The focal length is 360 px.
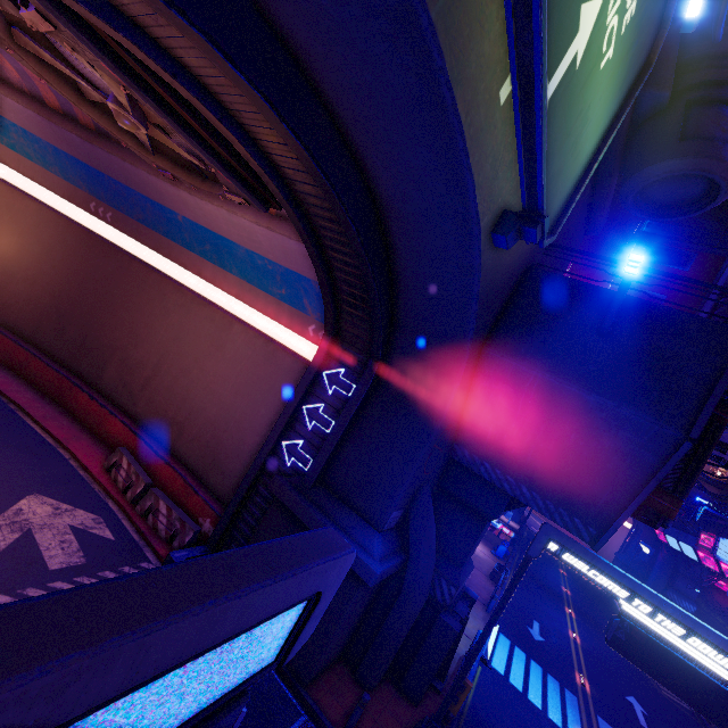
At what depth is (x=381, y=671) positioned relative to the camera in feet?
36.5

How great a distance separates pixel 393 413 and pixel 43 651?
1057 centimetres

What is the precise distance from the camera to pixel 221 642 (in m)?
1.71

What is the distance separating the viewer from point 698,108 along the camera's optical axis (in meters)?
9.61

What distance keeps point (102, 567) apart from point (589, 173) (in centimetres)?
1628

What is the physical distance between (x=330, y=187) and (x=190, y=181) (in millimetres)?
6845

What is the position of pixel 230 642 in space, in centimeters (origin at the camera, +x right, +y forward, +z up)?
(-67, 182, -139)

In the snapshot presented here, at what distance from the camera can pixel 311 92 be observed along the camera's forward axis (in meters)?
5.88

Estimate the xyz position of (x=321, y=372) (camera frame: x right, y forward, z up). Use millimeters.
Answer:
(-1517, 12945, -303)

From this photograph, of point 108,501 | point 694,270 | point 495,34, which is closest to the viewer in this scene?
point 495,34

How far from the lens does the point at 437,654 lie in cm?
1157

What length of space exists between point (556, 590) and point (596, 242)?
2296 inches

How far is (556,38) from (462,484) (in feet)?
39.3

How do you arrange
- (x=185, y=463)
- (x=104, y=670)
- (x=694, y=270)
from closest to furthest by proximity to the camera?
1. (x=104, y=670)
2. (x=185, y=463)
3. (x=694, y=270)

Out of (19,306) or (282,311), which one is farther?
(19,306)

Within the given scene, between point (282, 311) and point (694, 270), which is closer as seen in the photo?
point (282, 311)

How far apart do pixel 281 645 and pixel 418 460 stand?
28.3ft

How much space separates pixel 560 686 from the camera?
58.1ft

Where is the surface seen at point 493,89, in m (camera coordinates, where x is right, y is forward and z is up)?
(1.84, 5.20, 3.92)

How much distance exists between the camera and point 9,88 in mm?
15398

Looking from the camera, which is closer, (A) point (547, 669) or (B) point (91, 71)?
(B) point (91, 71)

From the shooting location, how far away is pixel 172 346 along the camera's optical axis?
54.2 feet

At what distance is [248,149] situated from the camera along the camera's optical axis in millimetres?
7641
